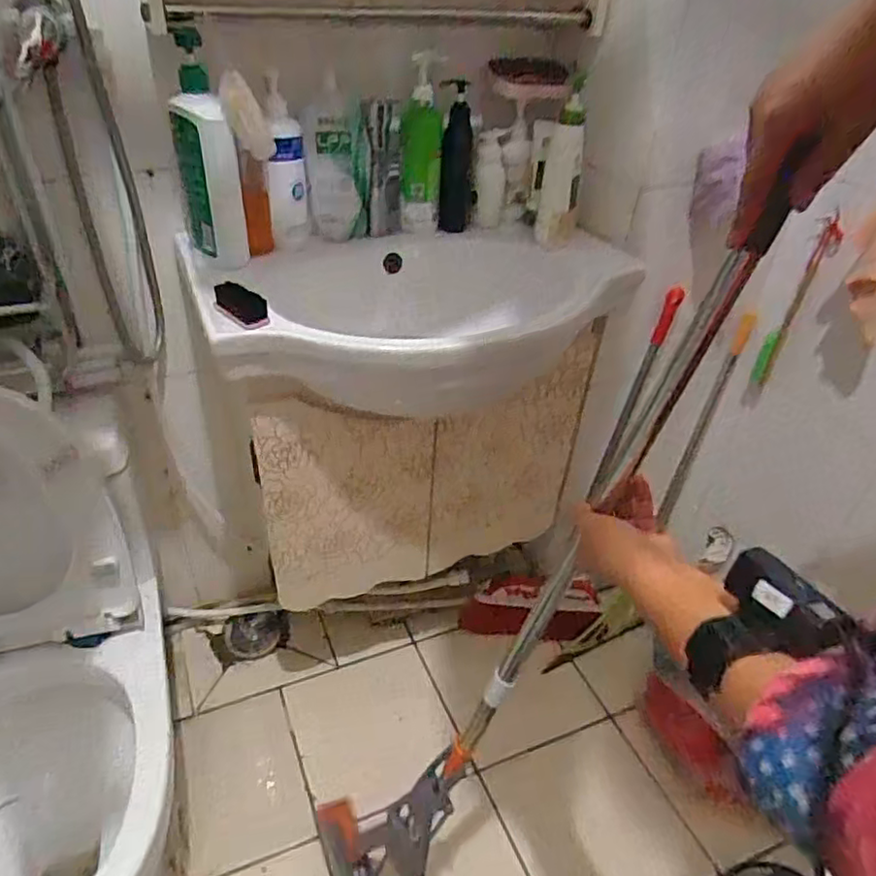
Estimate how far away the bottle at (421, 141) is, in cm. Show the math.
Edge pixels: (423, 51), (419, 232)
Real size ≈ 27.1 cm
Size in the image = sqrt((423 - 419)^2 + (232 - 51)^2) = 181 px
Focal length ≈ 640 px
Depth = focal length * real size / size in the image = 640 * 27.1 / 181 = 95.8 cm
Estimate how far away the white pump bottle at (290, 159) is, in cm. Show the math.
Edge pixels: (277, 70), (292, 246)
Real size ≈ 24.7 cm
Size in the image = sqrt((292 - 277)^2 + (246 - 70)^2) = 177 px
Depth = focal length * real size / size in the image = 640 * 24.7 / 177 = 89.3 cm
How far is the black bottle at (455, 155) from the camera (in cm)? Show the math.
Edge pixels: (460, 78), (454, 233)
Real size ≈ 24.0 cm
Size in the image = sqrt((460 - 454)^2 + (233 - 78)^2) = 155 px
Depth = focal length * real size / size in the image = 640 * 24.0 / 155 = 99.1 cm
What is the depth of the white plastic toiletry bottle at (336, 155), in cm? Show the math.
Edge pixels: (326, 70), (342, 242)
Real size ≈ 25.8 cm
Size in the image = sqrt((342 - 326)^2 + (242 - 70)^2) = 173 px
Depth = focal length * real size / size in the image = 640 * 25.8 / 173 = 95.4 cm
